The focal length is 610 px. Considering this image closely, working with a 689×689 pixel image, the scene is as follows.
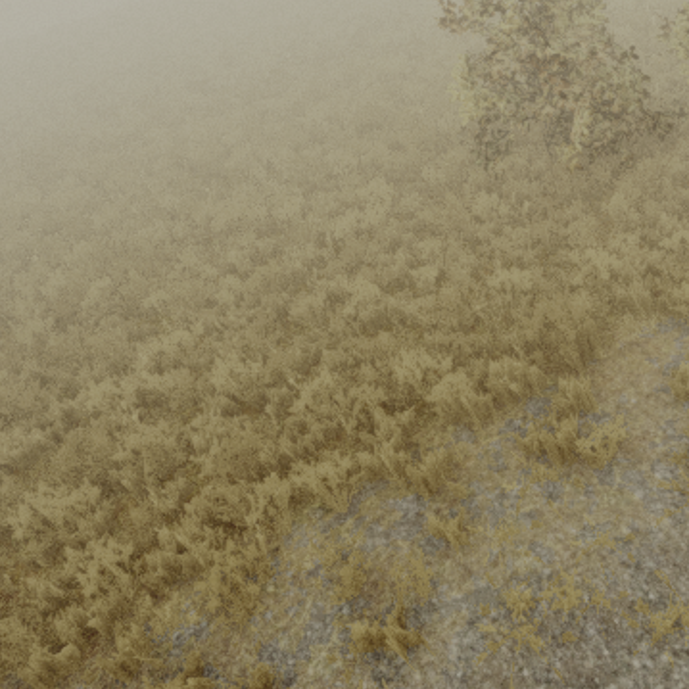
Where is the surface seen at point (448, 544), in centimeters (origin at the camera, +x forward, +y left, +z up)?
(507, -86, -156)

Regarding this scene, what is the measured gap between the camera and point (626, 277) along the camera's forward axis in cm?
648

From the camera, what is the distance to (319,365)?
746cm

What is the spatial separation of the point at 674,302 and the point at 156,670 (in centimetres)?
558

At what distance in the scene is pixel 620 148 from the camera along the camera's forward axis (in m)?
7.92

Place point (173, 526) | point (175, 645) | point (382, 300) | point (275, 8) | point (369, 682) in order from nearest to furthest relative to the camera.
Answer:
1. point (369, 682)
2. point (175, 645)
3. point (173, 526)
4. point (382, 300)
5. point (275, 8)

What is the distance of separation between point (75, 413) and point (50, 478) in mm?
1259

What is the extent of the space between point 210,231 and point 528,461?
752 cm

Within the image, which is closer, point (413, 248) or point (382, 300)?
point (382, 300)

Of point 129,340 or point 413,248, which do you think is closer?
point 413,248

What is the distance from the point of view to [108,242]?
10561 mm

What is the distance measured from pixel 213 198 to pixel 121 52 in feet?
63.6

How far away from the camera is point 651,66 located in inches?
405

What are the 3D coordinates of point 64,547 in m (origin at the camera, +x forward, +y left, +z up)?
(6.22, 2.52, -1.81)

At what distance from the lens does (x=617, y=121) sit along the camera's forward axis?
756 cm

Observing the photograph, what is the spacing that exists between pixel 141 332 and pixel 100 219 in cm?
366

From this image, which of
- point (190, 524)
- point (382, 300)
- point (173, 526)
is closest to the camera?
point (190, 524)

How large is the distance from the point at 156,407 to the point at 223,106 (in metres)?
10.6

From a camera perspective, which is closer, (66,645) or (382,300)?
(66,645)

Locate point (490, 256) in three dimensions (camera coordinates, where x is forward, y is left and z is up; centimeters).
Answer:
(785, -194, 119)

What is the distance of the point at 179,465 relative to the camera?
22.8 feet

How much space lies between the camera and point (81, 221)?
38.8 ft

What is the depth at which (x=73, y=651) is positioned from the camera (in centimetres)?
551
